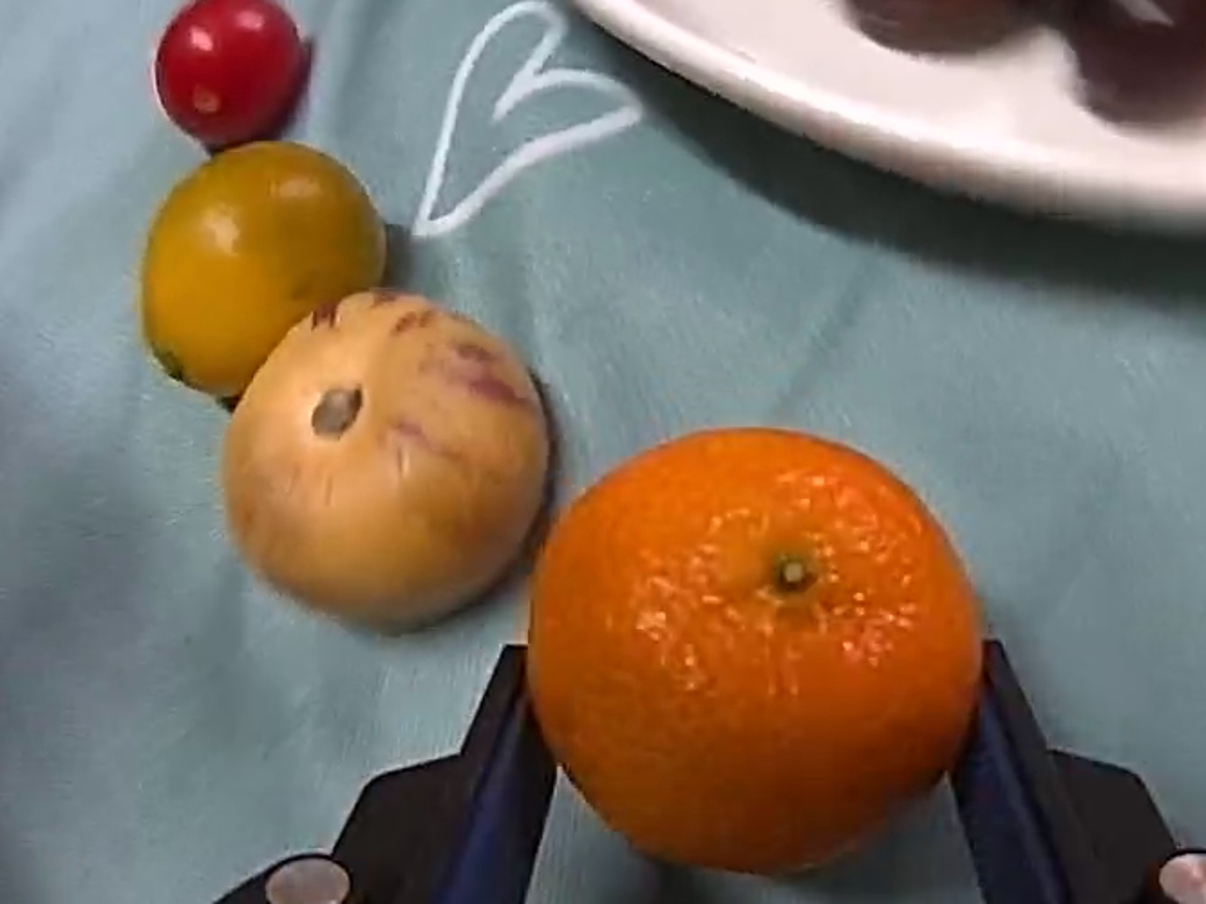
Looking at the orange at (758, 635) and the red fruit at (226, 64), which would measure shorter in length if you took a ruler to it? the red fruit
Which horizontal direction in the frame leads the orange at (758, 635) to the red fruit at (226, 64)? left
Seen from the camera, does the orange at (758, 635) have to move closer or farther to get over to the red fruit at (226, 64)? farther
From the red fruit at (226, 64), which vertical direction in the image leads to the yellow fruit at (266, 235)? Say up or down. down
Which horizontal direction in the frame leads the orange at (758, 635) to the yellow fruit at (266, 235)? left
